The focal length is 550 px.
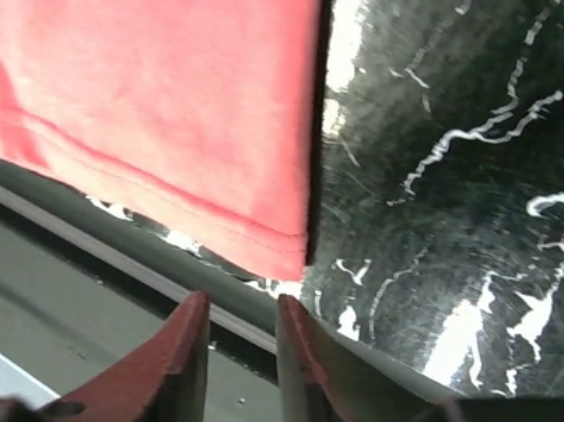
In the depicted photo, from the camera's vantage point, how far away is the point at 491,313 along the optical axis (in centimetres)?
15.5

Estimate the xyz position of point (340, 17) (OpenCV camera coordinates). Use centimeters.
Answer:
(1.4, -4.7, 13.6)

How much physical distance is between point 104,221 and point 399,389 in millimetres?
169

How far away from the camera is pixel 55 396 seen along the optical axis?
0.33 meters

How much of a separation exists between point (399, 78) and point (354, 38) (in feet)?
0.05

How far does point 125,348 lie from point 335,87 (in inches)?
6.88

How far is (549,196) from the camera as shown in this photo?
0.13 meters

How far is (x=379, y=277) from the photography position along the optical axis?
16.7 cm

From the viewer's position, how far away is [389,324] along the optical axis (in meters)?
0.17

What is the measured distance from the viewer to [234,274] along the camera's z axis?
0.20 m

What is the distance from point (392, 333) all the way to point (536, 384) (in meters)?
0.04

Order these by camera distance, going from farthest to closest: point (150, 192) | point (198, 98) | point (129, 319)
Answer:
point (129, 319), point (150, 192), point (198, 98)

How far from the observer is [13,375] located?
34.7 centimetres

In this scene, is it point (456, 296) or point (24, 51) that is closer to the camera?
point (456, 296)

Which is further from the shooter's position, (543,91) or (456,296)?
(456,296)

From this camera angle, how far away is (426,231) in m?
0.15

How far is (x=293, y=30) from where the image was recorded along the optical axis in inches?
5.55

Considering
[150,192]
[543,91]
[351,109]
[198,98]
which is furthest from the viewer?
[150,192]

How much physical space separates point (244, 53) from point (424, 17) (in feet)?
0.16

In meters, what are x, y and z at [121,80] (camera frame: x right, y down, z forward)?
(-0.053, -0.043, 0.179)

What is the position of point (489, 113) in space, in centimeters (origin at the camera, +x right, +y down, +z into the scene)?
(4.8, -2.2, 13.0)

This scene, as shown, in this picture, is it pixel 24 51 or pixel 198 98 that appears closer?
pixel 198 98
